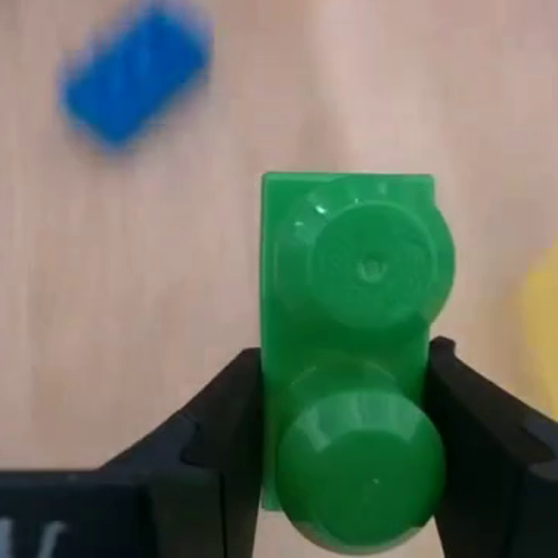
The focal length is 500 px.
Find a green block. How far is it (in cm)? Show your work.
Pixel: (349, 310)
Opposite edges: (263, 361), (427, 365)
Size in pixels = sqrt((427 - 263)**2 + (365 - 361)**2) = 164 px
True size ~ 2.8 cm
Depth = focal length * true size / size in pixels = 500 * 2.8 / 164 = 8.5 cm
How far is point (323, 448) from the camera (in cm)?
7.1
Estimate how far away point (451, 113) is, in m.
0.24
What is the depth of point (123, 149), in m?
0.22
